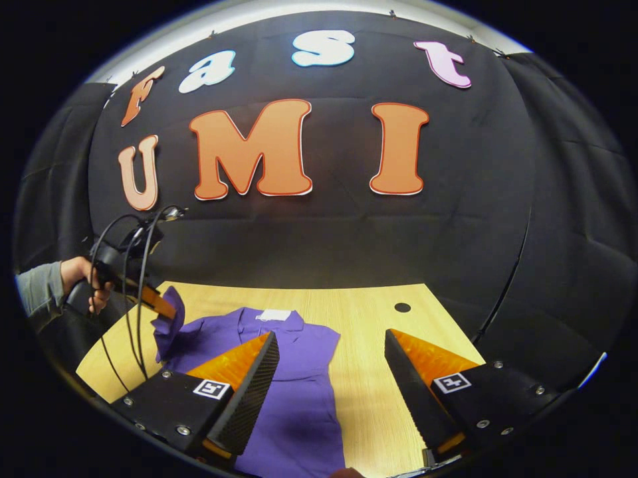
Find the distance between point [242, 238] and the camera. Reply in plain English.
It's 626 millimeters away.
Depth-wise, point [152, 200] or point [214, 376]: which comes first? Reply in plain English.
Point [214, 376] is closer to the camera.
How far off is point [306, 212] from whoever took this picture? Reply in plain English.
About 582 millimeters.
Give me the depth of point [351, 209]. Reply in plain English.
Close to 576 millimeters.
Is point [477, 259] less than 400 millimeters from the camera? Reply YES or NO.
NO.
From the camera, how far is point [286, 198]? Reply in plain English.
Approximately 559 millimeters.
